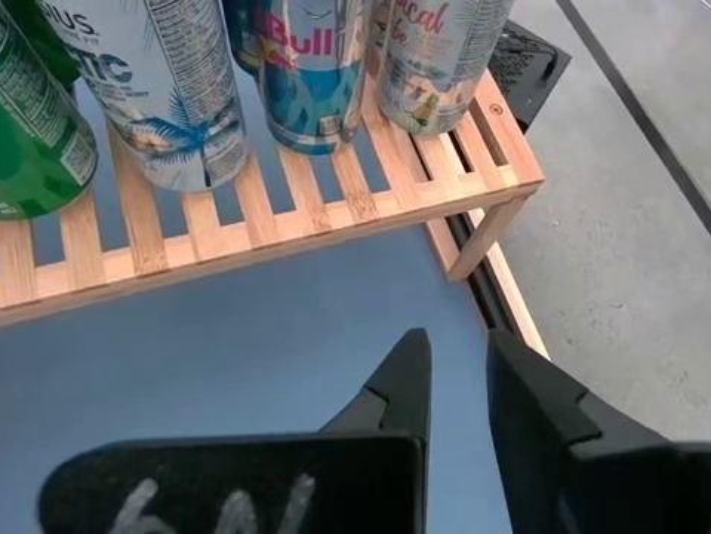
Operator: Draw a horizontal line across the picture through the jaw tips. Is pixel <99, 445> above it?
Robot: No.
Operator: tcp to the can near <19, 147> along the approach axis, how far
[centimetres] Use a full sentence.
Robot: To be level with the can near <19, 147>, the gripper must still advance 9.2 cm.
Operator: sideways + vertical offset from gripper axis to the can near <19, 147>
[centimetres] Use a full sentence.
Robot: Getting the TCP in line with the can near <19, 147> takes 16.8 cm to the left and 3.6 cm up.
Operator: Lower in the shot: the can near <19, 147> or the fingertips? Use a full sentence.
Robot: In the shot, the fingertips appear lower than the can near <19, 147>.
